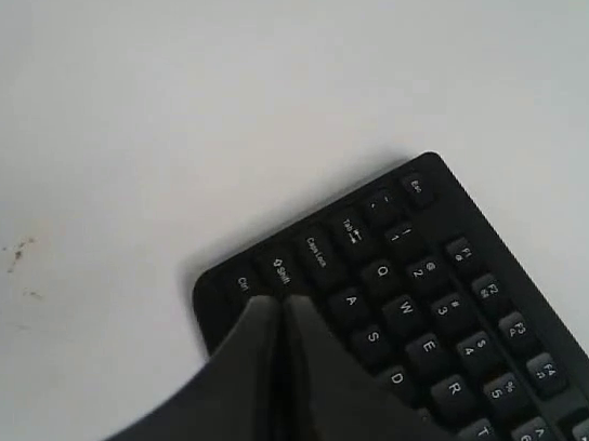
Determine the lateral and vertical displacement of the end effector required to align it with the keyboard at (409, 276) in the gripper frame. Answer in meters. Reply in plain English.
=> The in-plane displacement from the gripper axis to the keyboard at (409, 276) amounts to 0.061 meters right and 0.037 meters down.
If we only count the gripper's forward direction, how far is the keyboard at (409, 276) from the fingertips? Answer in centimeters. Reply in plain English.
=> The gripper's remaining advance to be level with the keyboard at (409, 276) is 11.5 centimeters.
